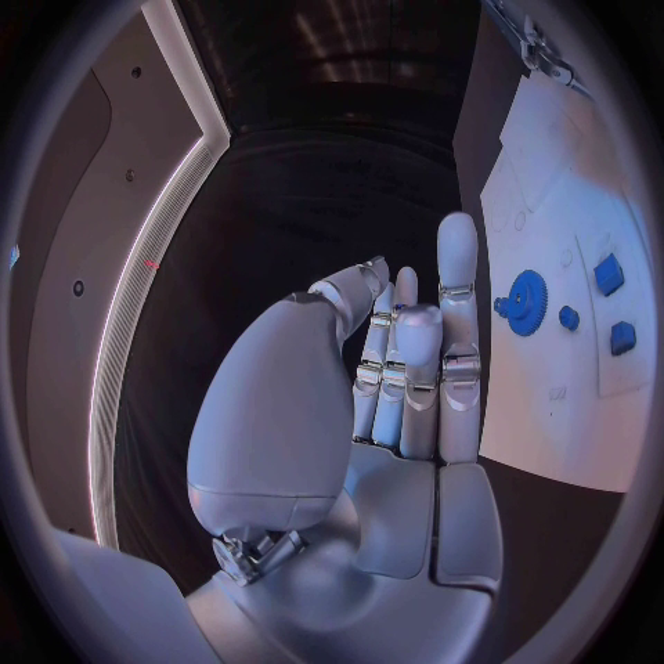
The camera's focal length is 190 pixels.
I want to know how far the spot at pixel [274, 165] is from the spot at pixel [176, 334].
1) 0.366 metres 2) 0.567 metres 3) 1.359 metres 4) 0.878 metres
4) 0.878 metres
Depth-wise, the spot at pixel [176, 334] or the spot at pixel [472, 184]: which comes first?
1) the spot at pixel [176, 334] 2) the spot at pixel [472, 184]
2) the spot at pixel [472, 184]
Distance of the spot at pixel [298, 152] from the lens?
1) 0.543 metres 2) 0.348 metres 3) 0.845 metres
3) 0.845 metres
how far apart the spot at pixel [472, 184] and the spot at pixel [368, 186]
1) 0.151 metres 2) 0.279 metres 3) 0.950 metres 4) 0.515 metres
4) 0.515 metres
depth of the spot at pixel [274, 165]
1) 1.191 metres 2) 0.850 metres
2) 0.850 metres
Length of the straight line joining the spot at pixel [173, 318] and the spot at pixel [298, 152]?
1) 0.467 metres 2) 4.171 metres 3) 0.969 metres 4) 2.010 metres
3) 0.969 metres
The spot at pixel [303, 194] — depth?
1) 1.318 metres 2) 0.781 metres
2) 0.781 metres
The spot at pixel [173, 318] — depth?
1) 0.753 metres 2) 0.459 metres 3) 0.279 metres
1) 0.753 metres
